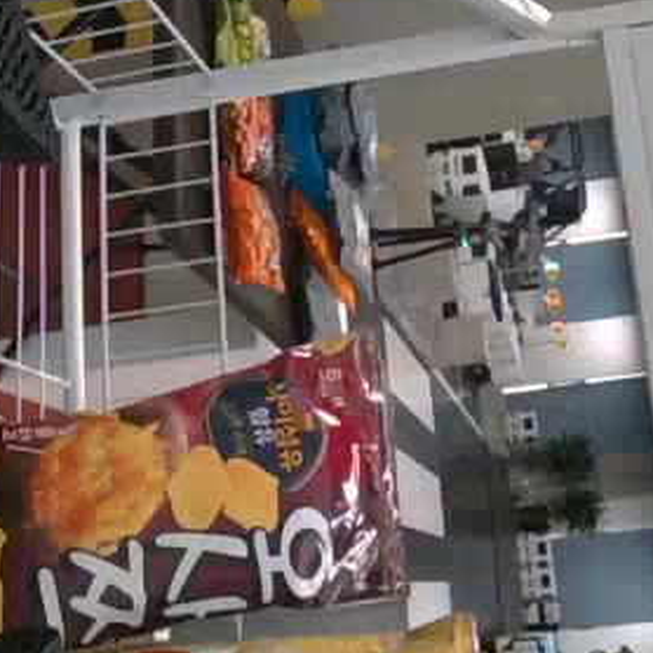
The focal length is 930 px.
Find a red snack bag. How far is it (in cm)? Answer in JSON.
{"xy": [236, 492], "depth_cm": 47.6}
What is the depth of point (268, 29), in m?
1.823
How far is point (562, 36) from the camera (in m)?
0.547
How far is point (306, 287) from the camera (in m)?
1.692
